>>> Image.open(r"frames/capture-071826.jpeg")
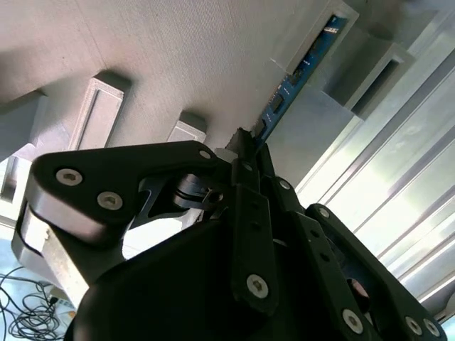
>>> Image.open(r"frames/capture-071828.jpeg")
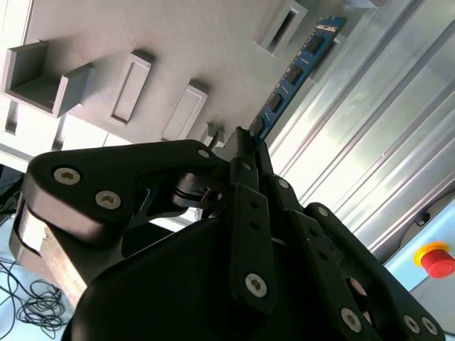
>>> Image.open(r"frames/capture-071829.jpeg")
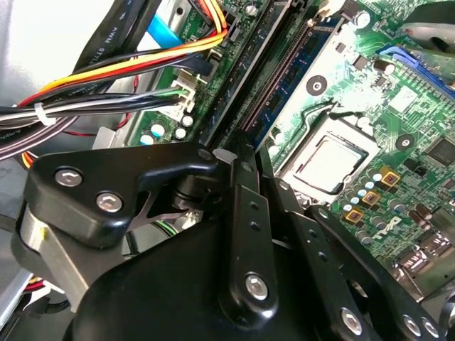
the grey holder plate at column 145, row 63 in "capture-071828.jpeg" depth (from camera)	20 centimetres
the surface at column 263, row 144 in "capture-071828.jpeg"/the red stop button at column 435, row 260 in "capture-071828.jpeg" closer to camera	The surface at column 263, row 144 in "capture-071828.jpeg"
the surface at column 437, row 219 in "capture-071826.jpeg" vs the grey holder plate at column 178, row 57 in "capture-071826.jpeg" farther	The surface at column 437, row 219 in "capture-071826.jpeg"
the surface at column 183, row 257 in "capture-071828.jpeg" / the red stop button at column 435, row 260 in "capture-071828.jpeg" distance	31 centimetres
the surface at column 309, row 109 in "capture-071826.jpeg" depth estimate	16 centimetres
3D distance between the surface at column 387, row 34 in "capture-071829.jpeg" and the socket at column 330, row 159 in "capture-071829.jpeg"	8 centimetres
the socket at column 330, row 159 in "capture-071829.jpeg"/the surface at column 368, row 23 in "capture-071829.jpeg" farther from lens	The socket at column 330, row 159 in "capture-071829.jpeg"
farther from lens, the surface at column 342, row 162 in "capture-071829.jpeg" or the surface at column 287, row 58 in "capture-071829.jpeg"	The surface at column 342, row 162 in "capture-071829.jpeg"
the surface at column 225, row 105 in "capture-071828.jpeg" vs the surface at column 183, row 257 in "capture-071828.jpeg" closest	The surface at column 183, row 257 in "capture-071828.jpeg"
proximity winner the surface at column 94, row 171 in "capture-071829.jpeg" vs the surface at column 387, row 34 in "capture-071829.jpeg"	The surface at column 94, row 171 in "capture-071829.jpeg"
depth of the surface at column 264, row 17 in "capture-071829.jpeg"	14 centimetres
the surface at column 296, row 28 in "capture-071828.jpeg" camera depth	19 centimetres
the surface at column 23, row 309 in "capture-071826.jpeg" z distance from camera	137 centimetres
